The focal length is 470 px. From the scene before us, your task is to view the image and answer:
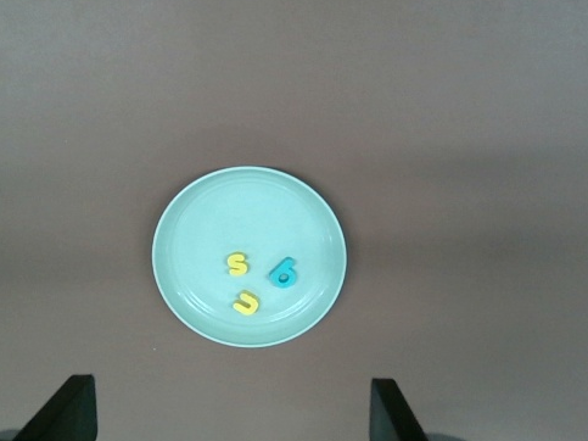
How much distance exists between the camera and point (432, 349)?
1.786 feet

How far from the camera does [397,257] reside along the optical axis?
0.509m

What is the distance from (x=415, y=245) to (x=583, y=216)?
17.5 centimetres

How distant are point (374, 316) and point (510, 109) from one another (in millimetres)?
254

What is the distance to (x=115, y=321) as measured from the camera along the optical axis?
20.61 inches

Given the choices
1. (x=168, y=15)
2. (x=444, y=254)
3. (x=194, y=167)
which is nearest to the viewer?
(x=168, y=15)

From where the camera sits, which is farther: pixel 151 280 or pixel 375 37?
pixel 151 280

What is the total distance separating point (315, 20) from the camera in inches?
17.14

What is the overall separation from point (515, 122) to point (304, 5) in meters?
0.233

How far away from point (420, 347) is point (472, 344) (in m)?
0.059

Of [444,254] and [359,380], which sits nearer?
[444,254]

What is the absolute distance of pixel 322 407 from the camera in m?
0.565

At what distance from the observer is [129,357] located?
1.766 ft

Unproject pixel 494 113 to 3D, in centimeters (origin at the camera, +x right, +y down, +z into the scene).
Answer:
(19.5, -10.4, 46.7)

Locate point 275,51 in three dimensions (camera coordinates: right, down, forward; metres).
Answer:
(-0.018, -0.159, 0.442)

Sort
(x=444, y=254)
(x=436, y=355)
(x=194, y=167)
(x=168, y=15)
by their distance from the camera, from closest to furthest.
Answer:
(x=168, y=15) → (x=194, y=167) → (x=444, y=254) → (x=436, y=355)

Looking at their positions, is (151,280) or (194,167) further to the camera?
(151,280)

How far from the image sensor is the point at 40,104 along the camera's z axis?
1.474 ft

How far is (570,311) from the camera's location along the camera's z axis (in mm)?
534

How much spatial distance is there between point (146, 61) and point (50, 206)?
0.603ft

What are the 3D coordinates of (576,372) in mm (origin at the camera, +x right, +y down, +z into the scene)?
(325, 175, 558)

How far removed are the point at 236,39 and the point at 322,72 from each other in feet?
0.282

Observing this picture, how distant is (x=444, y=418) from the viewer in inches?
22.60
